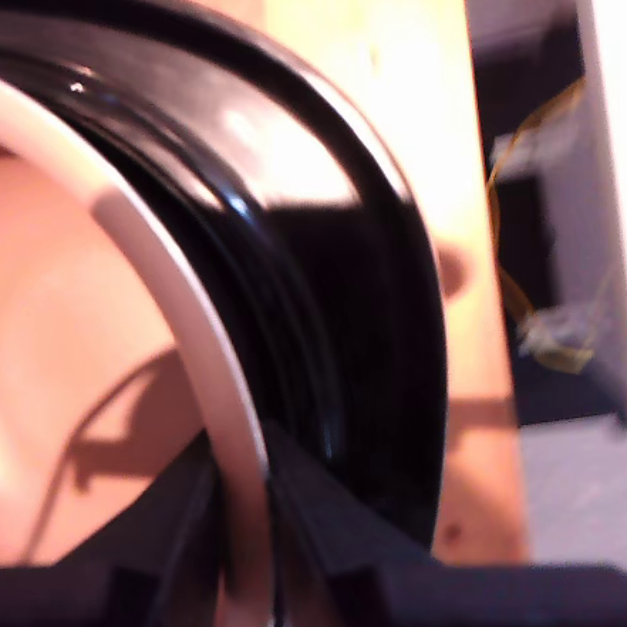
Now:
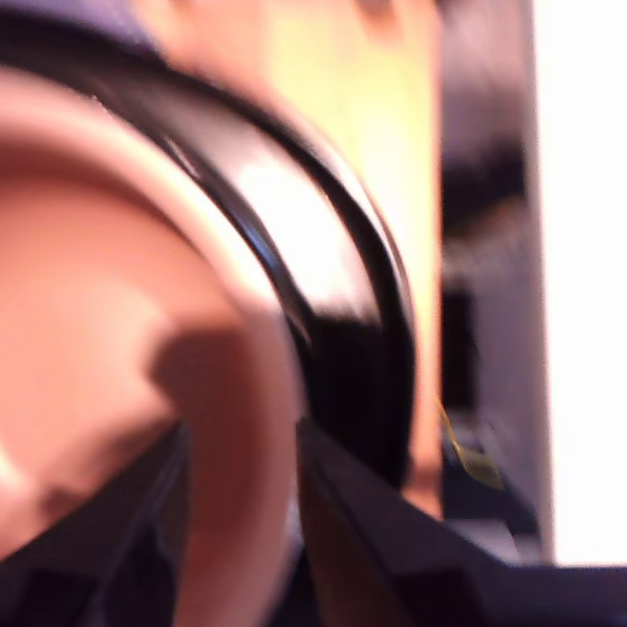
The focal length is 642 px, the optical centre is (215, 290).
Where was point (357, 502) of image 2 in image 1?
on the gripper
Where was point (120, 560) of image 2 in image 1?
on the gripper
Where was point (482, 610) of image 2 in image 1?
on the gripper
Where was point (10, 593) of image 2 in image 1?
on the gripper
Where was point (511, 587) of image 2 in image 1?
on the gripper
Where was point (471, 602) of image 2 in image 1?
on the gripper
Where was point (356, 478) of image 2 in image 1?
on the gripper
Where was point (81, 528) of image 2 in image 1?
on the gripper
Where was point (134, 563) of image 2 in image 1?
on the gripper
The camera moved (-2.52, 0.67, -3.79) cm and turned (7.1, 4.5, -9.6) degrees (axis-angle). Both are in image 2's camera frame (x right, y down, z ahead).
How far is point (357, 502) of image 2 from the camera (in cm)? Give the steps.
Same point in image 1: it moves with the camera, so can't triangulate
Depth by eye ≈ 9.4 cm
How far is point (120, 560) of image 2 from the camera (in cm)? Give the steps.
Same point in image 1: it moves with the camera, so can't triangulate
Depth by eye ≈ 8.2 cm
